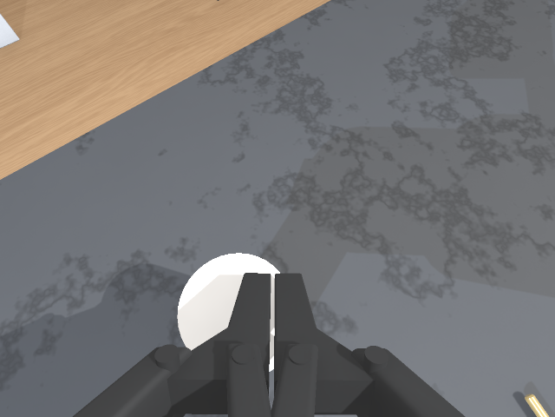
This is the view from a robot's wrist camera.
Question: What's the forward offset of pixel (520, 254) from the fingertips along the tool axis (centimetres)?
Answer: Estimated 6.8 cm.

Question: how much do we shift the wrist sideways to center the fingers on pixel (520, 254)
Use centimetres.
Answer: My estimate is 12.8 cm to the right.

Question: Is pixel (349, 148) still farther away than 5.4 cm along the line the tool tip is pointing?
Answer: yes

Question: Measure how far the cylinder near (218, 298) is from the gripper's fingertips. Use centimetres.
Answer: The cylinder near (218, 298) is 1.8 cm away.

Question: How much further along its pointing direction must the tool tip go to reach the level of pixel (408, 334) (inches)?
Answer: Around 1.5 in to go.

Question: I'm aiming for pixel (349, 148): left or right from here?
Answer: From what I can see, right.

